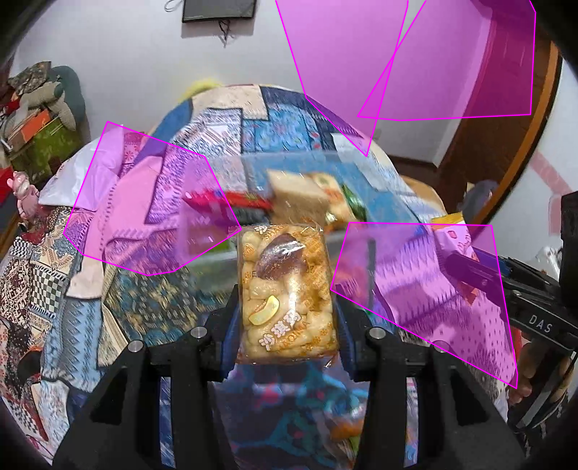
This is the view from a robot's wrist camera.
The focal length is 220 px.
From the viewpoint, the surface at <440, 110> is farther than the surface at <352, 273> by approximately 1.20 meters.
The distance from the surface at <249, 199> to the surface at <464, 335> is 0.31 meters.
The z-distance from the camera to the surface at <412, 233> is 0.24 meters.
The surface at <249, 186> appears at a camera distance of 0.35 meters.
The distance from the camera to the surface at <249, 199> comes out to 0.21 meters.
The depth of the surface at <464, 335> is 0.20 meters.
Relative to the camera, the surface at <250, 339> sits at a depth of 0.09 meters.
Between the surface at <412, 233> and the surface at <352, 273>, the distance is 0.10 meters.
